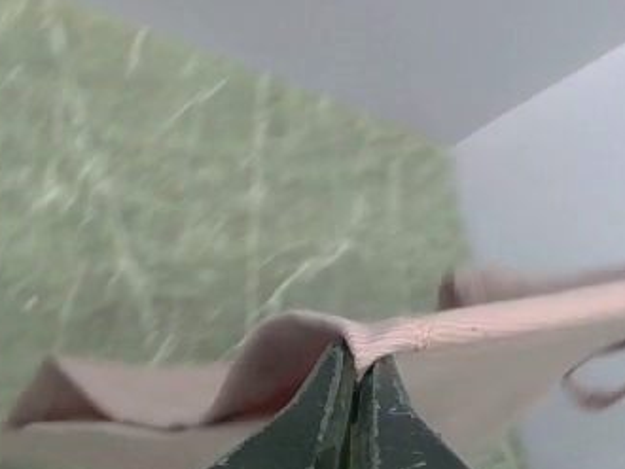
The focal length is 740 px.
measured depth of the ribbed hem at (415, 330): 17cm
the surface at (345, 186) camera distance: 87cm
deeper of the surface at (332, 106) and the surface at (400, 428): the surface at (332, 106)
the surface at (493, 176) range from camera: 102cm
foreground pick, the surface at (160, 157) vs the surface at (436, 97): the surface at (160, 157)
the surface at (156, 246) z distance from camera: 64cm
